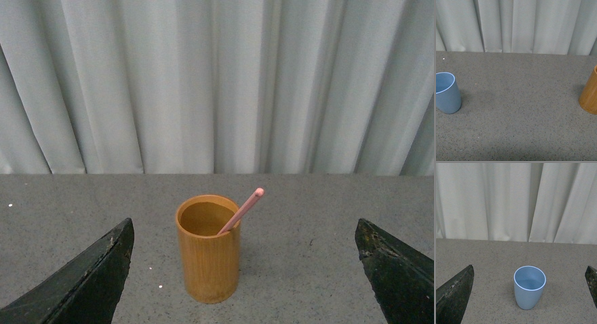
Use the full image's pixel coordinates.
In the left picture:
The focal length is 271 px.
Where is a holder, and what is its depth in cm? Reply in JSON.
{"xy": [209, 253], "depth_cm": 32.1}
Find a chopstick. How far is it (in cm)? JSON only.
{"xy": [241, 211], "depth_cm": 27.5}
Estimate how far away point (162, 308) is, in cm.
36.7
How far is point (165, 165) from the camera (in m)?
0.668
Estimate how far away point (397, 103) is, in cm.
61.1
